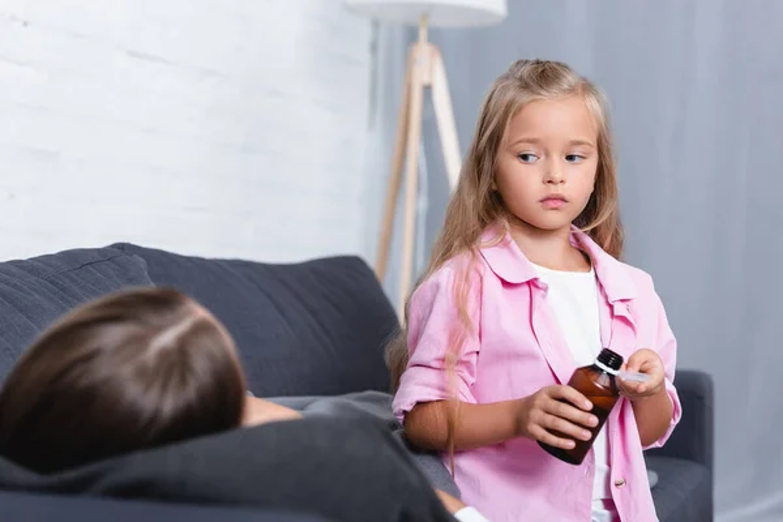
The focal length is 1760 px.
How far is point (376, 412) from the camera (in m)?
2.00
